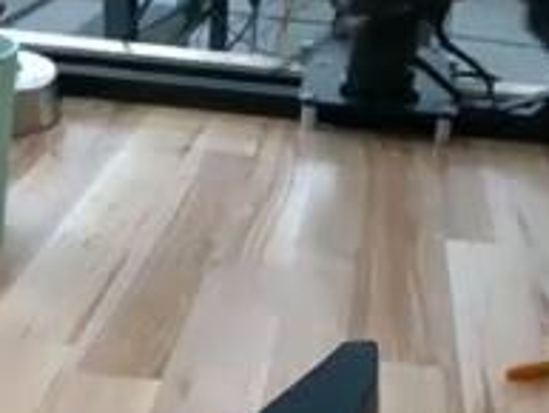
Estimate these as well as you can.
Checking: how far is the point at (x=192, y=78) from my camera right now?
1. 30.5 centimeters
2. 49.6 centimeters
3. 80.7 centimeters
3
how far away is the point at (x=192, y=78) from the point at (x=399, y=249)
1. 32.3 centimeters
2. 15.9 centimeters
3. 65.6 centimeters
1
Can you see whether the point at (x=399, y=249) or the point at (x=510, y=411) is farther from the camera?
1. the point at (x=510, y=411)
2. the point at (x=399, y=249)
2
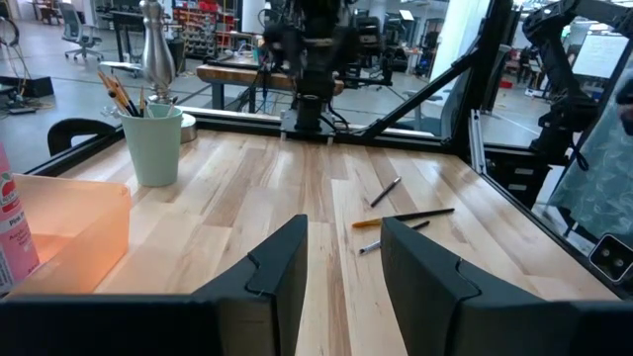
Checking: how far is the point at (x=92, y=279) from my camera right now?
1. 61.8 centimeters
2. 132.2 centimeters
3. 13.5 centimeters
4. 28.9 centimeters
4
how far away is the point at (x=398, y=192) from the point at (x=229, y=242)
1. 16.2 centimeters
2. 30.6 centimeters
2
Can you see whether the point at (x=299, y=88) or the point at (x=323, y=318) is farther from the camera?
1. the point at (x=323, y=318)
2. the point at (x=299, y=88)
2
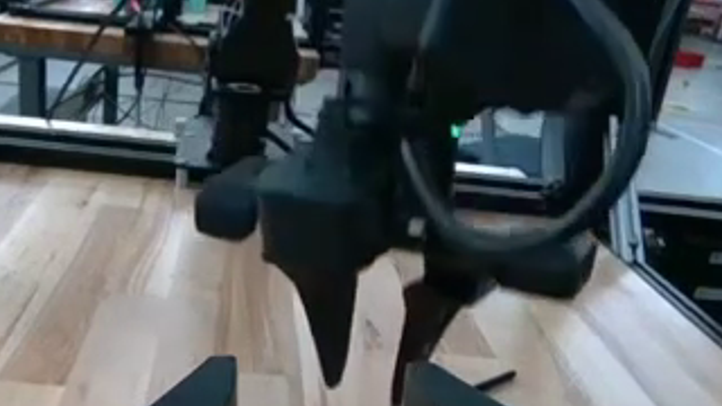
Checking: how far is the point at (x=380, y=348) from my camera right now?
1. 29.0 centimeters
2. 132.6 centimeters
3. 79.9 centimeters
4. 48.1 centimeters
4
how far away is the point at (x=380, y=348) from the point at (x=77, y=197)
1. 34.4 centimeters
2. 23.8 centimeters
1
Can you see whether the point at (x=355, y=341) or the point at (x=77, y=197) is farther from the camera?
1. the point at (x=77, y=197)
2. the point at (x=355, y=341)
1
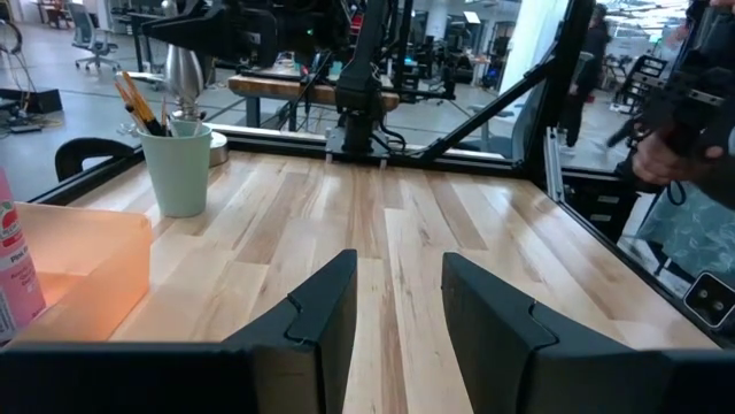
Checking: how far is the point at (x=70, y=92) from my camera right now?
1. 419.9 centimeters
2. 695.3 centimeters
1
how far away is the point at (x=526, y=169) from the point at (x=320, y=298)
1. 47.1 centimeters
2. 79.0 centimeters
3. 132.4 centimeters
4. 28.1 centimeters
2
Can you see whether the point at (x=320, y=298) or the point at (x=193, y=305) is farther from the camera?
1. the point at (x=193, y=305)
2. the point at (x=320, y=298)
1
